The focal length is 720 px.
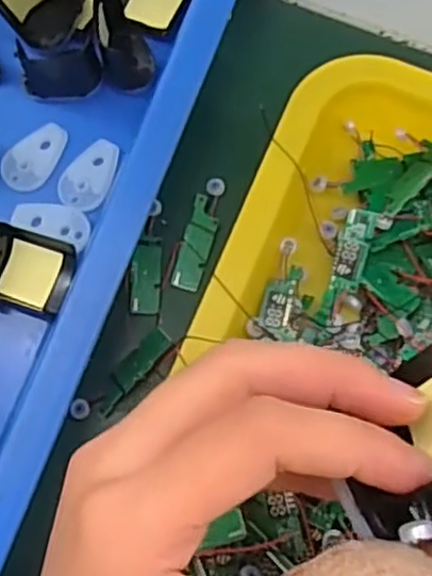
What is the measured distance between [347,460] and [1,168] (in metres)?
0.23

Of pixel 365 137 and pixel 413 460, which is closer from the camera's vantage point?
pixel 413 460

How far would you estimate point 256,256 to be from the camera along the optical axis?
29.4 cm

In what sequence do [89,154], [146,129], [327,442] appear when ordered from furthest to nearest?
[89,154], [146,129], [327,442]

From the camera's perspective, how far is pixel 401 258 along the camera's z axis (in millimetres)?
309

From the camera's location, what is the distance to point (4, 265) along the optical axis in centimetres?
31.4

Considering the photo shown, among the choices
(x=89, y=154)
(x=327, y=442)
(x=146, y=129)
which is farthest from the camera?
(x=89, y=154)

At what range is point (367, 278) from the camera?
0.30 meters

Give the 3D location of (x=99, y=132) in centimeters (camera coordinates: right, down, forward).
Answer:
(-5.4, -7.2, 33.0)

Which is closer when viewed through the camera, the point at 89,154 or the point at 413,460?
the point at 413,460

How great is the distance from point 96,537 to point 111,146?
0.693 feet

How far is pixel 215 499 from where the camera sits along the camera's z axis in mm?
150

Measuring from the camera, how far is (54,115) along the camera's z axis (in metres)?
0.33

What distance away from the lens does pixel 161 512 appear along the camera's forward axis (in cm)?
14.9

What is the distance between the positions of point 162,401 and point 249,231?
0.14 m

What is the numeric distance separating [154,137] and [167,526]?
18.2 centimetres

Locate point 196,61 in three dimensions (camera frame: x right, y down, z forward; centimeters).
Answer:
(-0.8, -9.6, 30.2)

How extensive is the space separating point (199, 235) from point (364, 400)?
168mm

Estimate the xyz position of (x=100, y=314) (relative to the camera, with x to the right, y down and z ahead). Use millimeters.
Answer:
(-45, 10, 279)

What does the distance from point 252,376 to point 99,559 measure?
0.05 m

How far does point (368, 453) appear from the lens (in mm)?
154

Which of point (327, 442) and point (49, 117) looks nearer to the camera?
point (327, 442)

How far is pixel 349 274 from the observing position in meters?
0.30
